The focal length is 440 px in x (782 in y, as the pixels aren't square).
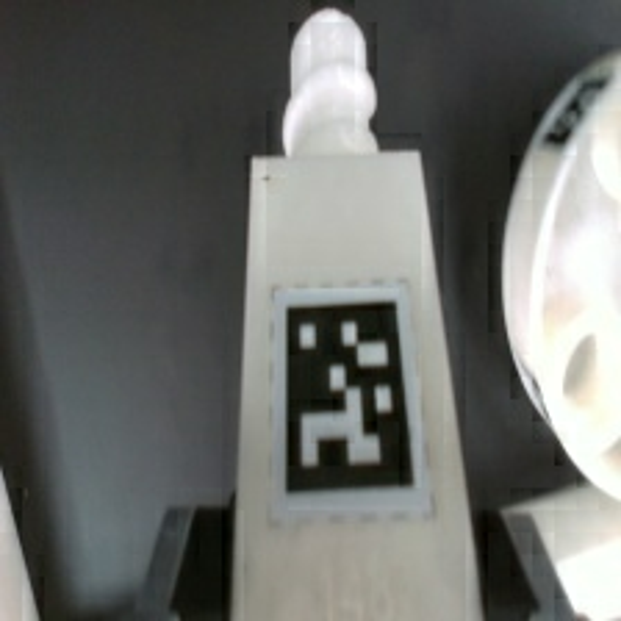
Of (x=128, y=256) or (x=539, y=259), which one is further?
(x=128, y=256)

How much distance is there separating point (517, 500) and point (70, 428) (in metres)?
0.220

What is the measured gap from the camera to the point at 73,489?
8.83 inches

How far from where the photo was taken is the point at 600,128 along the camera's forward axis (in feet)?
0.577

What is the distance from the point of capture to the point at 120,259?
0.674ft

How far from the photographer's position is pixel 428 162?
192 millimetres

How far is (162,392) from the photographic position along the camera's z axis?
21.4 cm

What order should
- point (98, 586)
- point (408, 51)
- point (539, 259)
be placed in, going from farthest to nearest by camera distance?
point (98, 586) → point (408, 51) → point (539, 259)

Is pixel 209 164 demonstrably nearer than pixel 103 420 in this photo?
Yes

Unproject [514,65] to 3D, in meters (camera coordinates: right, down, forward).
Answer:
(0.083, -0.057, 0.184)

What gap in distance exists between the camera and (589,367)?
0.624 feet

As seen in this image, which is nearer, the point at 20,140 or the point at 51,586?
the point at 20,140

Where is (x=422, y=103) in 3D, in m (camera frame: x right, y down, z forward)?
(0.046, -0.049, 0.188)

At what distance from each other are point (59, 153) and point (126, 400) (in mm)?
71

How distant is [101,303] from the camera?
0.209 m

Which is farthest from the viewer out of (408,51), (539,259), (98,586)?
(98,586)

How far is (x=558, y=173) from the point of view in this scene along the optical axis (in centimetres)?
16.1

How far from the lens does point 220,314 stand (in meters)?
0.207

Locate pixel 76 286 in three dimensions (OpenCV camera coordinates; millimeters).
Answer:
(-113, -5, 208)

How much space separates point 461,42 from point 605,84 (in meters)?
0.053

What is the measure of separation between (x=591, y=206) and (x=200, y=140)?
0.169 m

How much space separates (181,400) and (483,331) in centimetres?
14.5

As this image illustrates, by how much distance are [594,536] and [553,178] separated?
89 millimetres
